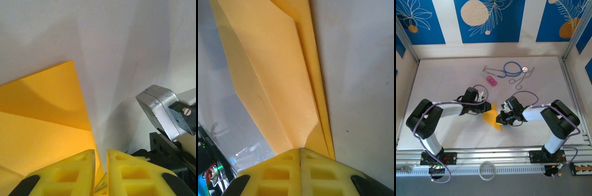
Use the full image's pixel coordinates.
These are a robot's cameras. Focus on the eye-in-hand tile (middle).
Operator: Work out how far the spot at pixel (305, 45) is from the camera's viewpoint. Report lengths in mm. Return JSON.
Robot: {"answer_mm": 63}
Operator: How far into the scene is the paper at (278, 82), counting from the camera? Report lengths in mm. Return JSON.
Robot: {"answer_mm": 85}
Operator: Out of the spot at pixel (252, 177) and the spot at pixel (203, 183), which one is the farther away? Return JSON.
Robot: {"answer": "spot at pixel (203, 183)"}
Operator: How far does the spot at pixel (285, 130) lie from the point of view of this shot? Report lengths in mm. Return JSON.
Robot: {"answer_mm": 99}
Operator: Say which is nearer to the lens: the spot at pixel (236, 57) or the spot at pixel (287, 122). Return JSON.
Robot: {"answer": "spot at pixel (287, 122)"}
